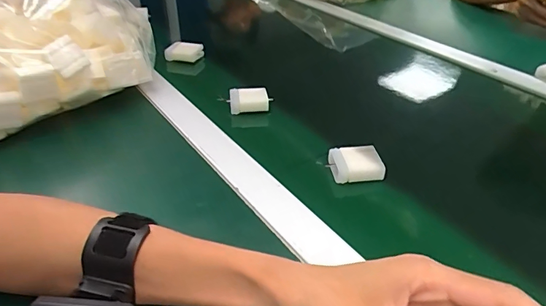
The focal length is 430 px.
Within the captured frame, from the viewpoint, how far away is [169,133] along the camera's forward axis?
52.2 centimetres

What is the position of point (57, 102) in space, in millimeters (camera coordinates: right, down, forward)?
(-245, -58, 493)

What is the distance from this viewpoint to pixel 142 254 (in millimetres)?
280

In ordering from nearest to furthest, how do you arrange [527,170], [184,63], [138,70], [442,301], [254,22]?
[442,301], [138,70], [184,63], [527,170], [254,22]

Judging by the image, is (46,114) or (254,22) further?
(254,22)

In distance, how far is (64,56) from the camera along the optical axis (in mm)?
468

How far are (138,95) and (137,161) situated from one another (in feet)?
0.28

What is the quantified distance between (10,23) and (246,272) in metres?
0.41

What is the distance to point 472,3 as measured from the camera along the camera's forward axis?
3.074ft

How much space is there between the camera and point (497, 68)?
64.4cm

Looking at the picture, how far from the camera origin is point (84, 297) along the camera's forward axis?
27.1 centimetres

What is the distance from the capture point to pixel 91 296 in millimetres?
272

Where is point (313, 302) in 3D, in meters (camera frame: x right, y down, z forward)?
(0.022, 0.082, 0.238)

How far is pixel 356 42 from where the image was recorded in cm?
100.8

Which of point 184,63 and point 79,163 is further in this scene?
point 184,63

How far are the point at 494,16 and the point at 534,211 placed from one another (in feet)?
1.51

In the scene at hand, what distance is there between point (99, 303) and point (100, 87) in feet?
1.04

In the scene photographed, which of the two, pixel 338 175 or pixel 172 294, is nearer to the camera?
pixel 172 294

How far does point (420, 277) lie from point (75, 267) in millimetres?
219

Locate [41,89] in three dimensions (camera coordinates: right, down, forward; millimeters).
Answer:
(-247, -68, 461)

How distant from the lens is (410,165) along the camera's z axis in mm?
2131

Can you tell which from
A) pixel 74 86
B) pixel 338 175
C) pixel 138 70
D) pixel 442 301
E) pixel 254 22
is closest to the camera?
pixel 442 301

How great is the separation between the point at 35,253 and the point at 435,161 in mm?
2241
